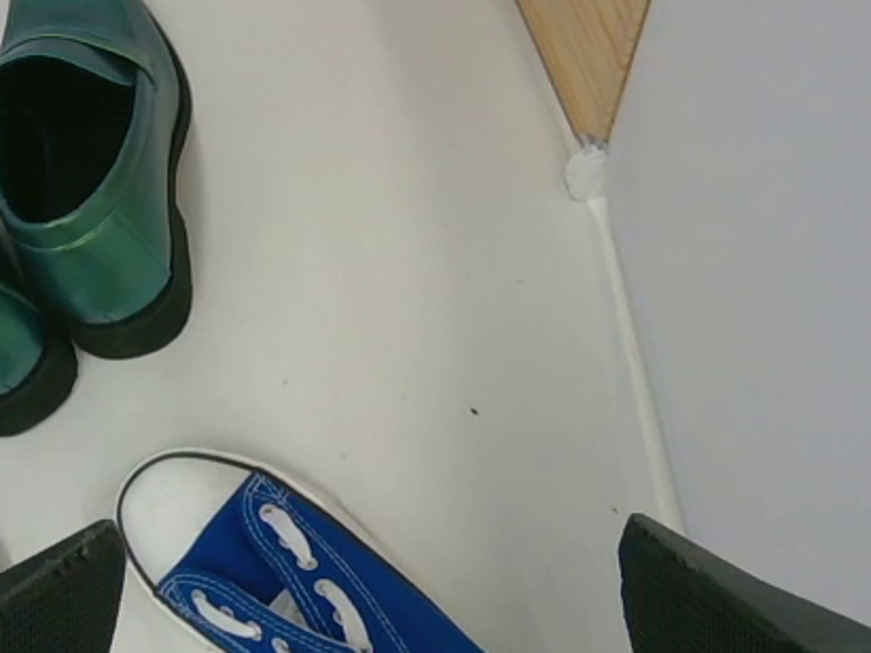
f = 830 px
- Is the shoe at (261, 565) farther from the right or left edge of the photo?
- right
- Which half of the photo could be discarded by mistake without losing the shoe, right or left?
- right
